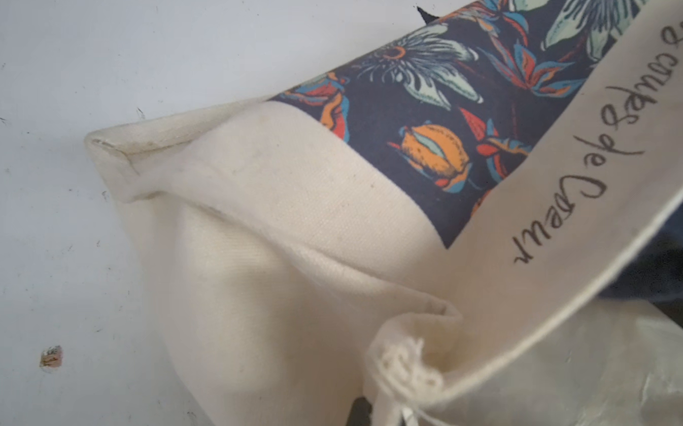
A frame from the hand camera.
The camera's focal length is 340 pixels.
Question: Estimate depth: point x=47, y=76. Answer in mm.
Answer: 250 millimeters.

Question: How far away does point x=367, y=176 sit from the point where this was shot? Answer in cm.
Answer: 12.5 centimeters.

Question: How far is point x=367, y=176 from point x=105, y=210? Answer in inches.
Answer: 7.6 inches.

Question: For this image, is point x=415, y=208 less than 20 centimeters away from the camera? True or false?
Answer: True.

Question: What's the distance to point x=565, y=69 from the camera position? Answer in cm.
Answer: 16.5 centimeters.

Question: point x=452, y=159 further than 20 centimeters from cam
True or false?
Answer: False.

